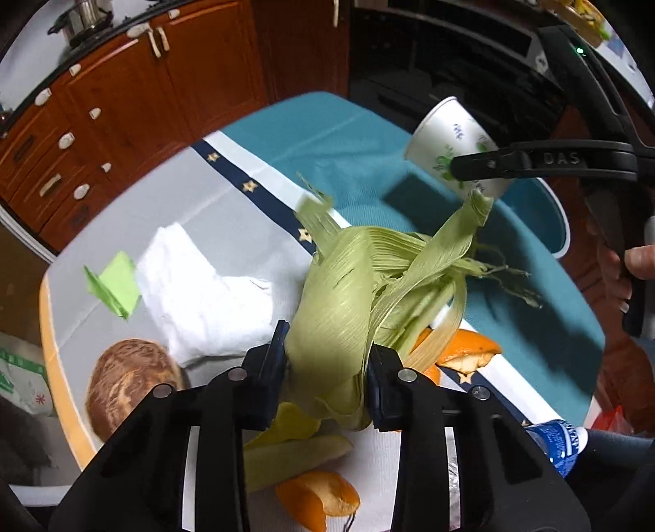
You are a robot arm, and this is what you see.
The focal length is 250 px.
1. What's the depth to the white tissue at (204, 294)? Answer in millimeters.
about 156 millimeters
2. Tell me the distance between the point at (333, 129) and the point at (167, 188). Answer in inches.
about 8.9 inches
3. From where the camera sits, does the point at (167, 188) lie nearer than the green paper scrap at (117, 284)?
no
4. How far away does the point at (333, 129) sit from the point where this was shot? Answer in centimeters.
about 29.6 centimeters
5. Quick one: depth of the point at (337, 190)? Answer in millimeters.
about 244 millimeters
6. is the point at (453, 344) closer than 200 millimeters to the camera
yes
